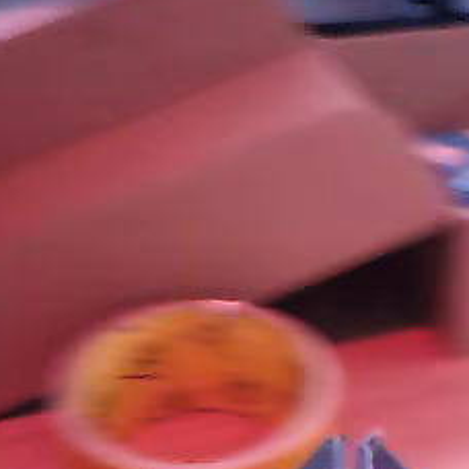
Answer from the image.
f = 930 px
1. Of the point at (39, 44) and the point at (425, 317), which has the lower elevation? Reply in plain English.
It's the point at (425, 317).
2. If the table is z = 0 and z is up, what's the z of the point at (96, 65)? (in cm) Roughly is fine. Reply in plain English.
Its height is 7 cm.
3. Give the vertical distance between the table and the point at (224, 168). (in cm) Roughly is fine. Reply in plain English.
It's 9 cm up.
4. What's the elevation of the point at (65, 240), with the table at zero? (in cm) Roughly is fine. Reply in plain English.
It's 7 cm up.
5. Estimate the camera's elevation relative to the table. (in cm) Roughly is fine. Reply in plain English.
It's 24 cm up.
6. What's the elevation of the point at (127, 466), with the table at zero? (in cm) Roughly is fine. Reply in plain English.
It's 5 cm up.
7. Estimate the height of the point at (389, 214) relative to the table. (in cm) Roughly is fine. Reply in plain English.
Its height is 7 cm.
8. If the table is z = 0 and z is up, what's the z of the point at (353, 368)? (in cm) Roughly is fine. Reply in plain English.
It's 0 cm up.
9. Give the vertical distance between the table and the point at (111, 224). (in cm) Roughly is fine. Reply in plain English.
Its height is 8 cm.
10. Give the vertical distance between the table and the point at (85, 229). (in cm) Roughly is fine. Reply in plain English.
It's 7 cm up.
